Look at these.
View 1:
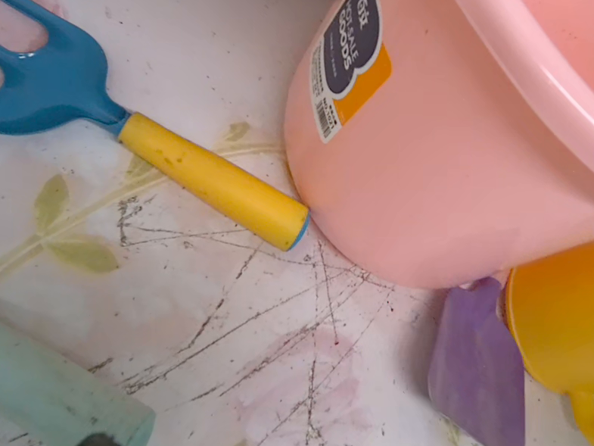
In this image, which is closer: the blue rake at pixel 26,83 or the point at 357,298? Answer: the blue rake at pixel 26,83
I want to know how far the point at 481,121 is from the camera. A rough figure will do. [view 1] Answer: 17cm
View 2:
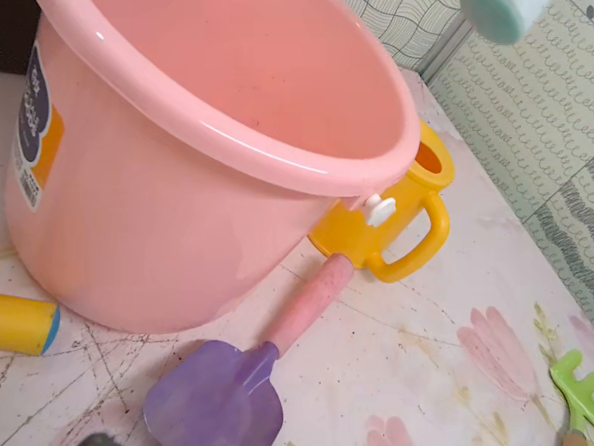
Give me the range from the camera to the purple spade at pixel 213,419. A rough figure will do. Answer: 32cm
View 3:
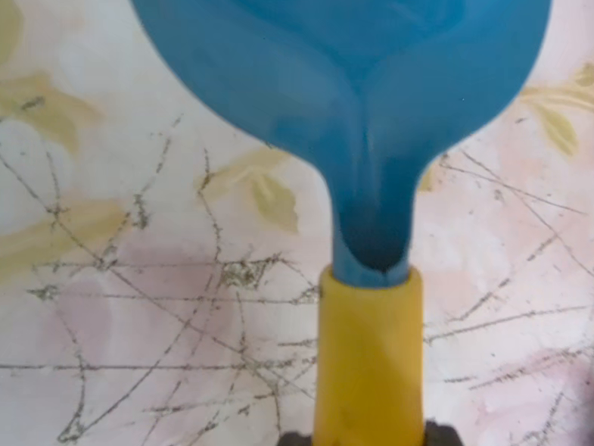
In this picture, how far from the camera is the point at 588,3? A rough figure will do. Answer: 20cm
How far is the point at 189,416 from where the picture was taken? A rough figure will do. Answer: 15cm
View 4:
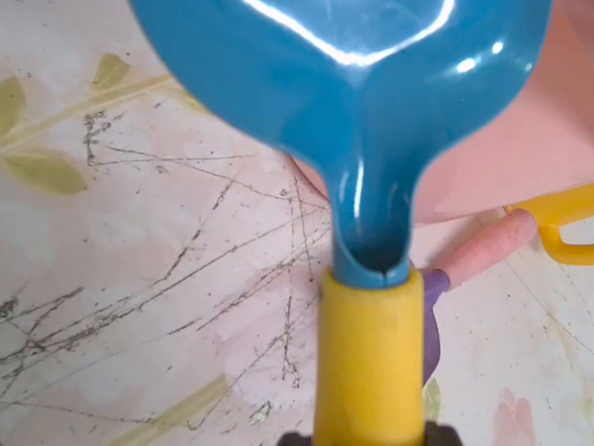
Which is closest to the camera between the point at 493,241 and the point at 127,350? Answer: the point at 127,350
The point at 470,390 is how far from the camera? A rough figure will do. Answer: 33cm
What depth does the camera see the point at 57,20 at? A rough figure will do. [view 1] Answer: 28cm
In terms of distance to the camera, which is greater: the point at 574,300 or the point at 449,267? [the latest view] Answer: the point at 574,300
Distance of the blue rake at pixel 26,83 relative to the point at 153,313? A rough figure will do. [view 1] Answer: 12cm
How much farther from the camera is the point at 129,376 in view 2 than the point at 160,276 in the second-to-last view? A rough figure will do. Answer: 17cm
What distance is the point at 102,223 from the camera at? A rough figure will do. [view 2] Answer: 26cm
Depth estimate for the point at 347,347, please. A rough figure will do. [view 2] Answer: 42cm
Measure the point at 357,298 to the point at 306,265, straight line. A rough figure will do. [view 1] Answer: 4cm
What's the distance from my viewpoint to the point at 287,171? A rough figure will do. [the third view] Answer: 16cm
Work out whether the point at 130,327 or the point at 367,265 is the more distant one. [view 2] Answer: the point at 367,265
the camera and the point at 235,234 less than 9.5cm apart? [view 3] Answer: no
